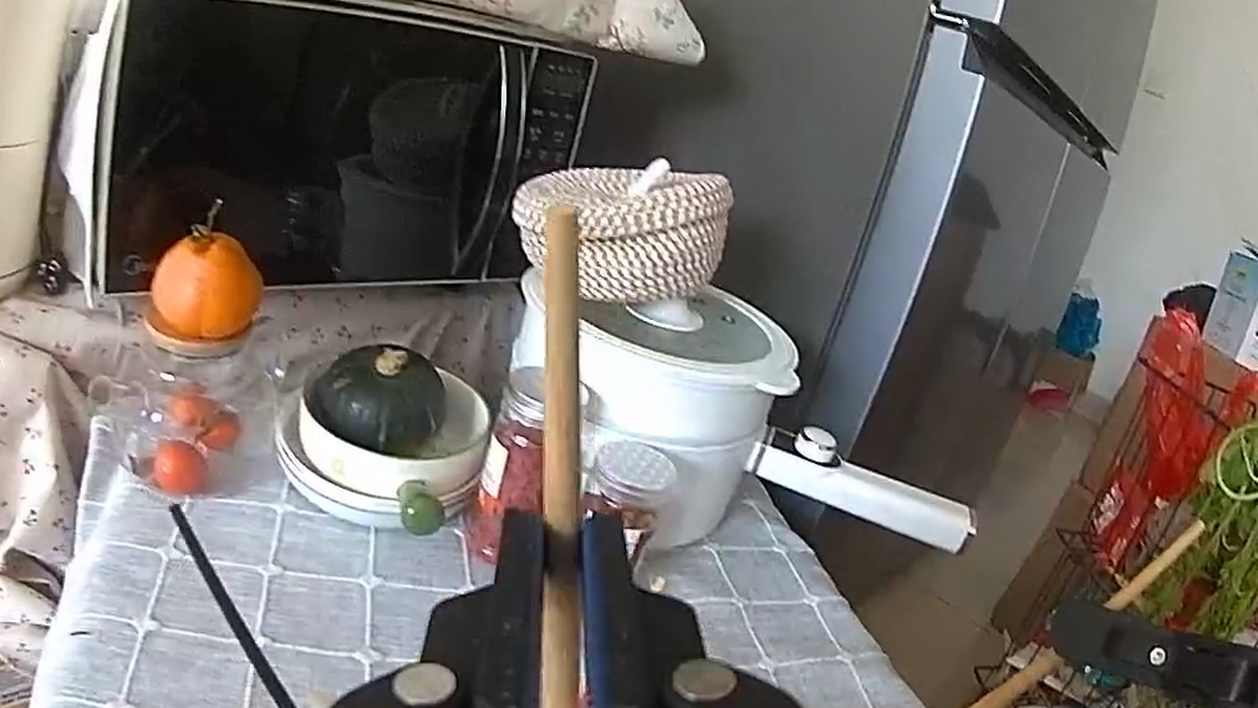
Give a pixel on a black chopstick, and its distance along the optical axis in mm.

(x=229, y=609), 438 millimeters

Find the microwave. Give the pixel, then the depth in mm.

(x=346, y=157), 620 millimeters

For this image, determine the depth of the fridge at (x=906, y=57).

652 millimeters.

